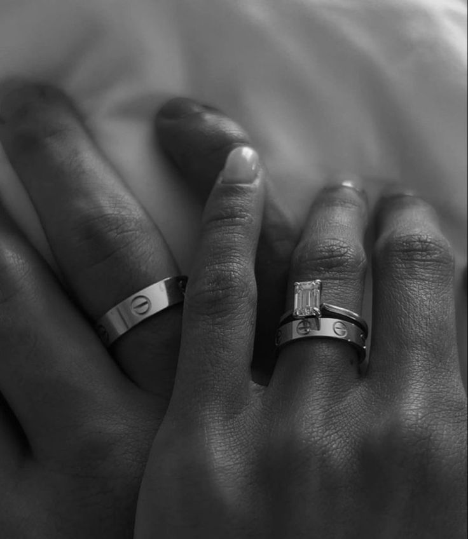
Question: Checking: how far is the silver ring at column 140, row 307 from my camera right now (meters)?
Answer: about 0.248 meters

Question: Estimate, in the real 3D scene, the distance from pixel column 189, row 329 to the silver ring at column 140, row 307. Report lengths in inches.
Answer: about 0.7 inches

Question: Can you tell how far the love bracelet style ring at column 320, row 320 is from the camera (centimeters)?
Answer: about 23.9 centimeters

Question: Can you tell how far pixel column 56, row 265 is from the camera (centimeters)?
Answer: about 25.7 centimeters

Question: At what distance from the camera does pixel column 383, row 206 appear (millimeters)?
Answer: about 271 millimeters

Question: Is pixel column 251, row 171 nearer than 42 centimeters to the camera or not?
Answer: yes

